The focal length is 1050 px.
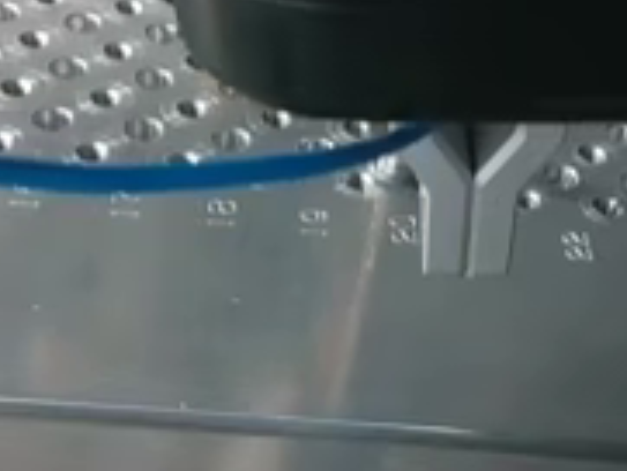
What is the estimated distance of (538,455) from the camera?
0.624ft

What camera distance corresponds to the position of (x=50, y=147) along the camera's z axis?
0.769 feet

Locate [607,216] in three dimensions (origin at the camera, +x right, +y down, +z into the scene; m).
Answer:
(0.069, -0.004, 0.242)

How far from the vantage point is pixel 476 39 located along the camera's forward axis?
3.21 inches

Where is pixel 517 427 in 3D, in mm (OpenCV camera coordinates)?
(38, 36, 195)

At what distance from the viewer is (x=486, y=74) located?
84 mm

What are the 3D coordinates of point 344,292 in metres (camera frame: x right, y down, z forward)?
(0.006, 0.012, 0.214)

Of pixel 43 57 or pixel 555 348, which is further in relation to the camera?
pixel 43 57

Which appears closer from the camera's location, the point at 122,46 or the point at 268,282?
the point at 268,282

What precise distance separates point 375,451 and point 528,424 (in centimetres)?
3.0

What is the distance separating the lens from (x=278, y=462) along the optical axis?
0.183m

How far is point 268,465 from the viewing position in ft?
0.597

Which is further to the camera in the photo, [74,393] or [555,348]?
[555,348]

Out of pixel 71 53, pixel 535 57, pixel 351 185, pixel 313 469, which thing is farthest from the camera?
pixel 71 53

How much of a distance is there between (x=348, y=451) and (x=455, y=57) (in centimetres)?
11.5

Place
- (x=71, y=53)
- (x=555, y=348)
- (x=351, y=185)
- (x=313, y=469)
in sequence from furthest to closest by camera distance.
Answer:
(x=71, y=53) > (x=351, y=185) > (x=555, y=348) > (x=313, y=469)

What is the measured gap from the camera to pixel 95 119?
24.4 cm

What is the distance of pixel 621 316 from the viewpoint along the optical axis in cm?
21.8

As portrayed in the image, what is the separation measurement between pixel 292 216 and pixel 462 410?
5.9cm

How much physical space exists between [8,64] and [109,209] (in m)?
0.056

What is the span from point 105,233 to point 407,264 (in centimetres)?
6.2

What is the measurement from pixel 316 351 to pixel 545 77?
12.4cm

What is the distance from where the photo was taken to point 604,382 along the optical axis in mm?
205
